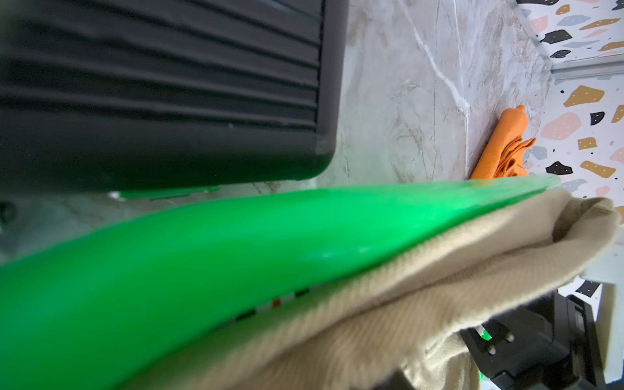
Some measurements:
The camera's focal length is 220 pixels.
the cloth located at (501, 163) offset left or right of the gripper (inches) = right by 11
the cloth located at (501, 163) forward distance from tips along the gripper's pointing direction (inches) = 10
